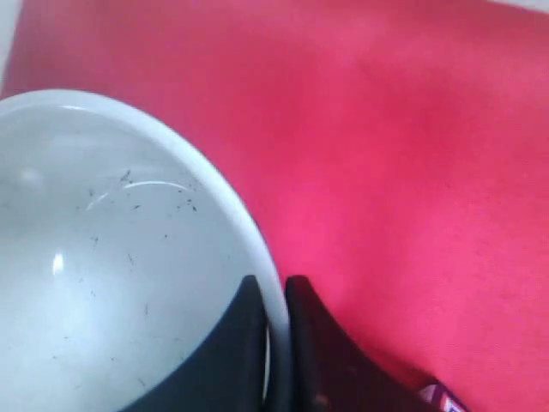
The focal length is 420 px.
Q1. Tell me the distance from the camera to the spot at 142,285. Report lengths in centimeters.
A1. about 13.5 cm

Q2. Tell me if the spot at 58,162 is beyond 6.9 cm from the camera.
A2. yes

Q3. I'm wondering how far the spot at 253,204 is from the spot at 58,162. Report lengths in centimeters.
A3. about 8.5 cm

